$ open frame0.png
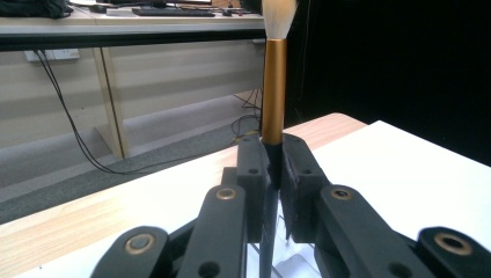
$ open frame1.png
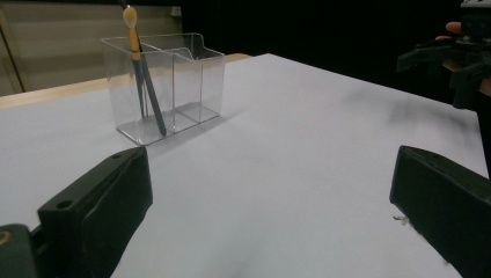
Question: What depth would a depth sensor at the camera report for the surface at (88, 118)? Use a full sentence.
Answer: From the lens, the surface at (88, 118) is about 1.0 ft away.

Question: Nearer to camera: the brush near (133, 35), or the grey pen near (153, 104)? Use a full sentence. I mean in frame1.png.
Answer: In the comparison between the brush near (133, 35) and the grey pen near (153, 104), the closer to the camera is the brush.

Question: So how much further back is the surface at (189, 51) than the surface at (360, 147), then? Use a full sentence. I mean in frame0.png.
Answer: Compared with the surface at (360, 147), the surface at (189, 51) is farther from the lens by 3.2 ft.

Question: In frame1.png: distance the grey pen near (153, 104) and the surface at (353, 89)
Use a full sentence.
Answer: The real-world distance between the grey pen near (153, 104) and the surface at (353, 89) is approximately 1.4 ft.

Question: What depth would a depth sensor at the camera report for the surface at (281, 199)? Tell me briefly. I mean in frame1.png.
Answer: The depth at the surface at (281, 199) is 0.8 ft.

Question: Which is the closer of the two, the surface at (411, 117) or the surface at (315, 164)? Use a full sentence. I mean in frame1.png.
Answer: Between the surface at (411, 117) and the surface at (315, 164), the one that comes first in depth is the surface at (315, 164).

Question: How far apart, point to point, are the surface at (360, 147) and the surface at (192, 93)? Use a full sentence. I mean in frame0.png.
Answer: The vector from the surface at (360, 147) to the surface at (192, 93) has a length of 4.2 ft.

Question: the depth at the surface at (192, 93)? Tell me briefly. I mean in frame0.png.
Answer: The surface at (192, 93) is at a depth of 5.1 ft.

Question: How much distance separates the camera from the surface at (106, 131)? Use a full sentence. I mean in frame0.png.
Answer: The camera is separated from the surface at (106, 131) by 4.7 ft.

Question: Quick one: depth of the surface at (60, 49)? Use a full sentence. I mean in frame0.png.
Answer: In camera coordinates, the surface at (60, 49) has a depth of 2.4 ft.

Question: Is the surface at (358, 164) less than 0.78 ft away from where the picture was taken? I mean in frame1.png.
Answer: No

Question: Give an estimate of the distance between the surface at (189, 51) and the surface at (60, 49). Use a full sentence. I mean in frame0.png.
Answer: Going straight from the surface at (189, 51) to the surface at (60, 49) covers 2.5 ft.

